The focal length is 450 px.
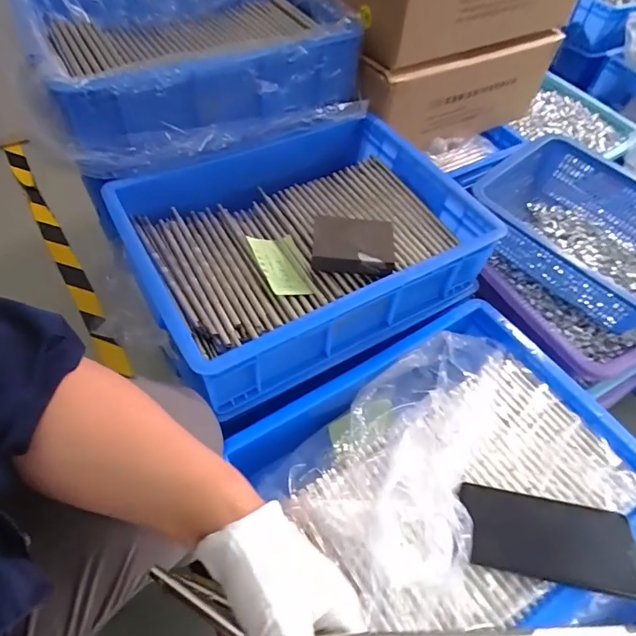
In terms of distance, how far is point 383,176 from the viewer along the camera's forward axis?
0.629 metres

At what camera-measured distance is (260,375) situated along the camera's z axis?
506mm

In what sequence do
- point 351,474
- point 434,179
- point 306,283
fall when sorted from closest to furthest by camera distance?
point 351,474
point 306,283
point 434,179

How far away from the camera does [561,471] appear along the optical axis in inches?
19.51

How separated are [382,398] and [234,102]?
41.7cm

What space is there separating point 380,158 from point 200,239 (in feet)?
0.996

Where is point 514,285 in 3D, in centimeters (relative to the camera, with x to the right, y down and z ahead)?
(29.8, -5.0, 68.9)

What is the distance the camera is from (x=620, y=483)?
49.2 cm

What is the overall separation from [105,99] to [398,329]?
43.1 cm

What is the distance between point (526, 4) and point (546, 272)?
0.395 meters

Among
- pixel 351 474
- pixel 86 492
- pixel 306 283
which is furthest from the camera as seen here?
pixel 306 283

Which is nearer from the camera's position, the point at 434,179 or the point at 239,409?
the point at 239,409

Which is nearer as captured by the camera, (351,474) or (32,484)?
(32,484)

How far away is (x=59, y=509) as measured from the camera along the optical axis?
321 mm

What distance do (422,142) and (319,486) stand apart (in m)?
0.595

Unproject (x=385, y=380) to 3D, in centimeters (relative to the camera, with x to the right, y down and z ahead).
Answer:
(8.1, 7.5, 54.8)

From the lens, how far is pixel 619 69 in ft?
3.499

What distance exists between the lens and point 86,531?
0.335 meters

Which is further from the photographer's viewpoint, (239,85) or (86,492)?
(239,85)

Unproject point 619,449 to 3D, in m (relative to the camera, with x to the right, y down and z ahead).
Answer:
(0.342, 0.149, 0.519)

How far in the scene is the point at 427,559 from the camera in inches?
16.64

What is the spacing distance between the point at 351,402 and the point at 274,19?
1.889 feet

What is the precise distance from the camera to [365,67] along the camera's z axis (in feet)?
2.075
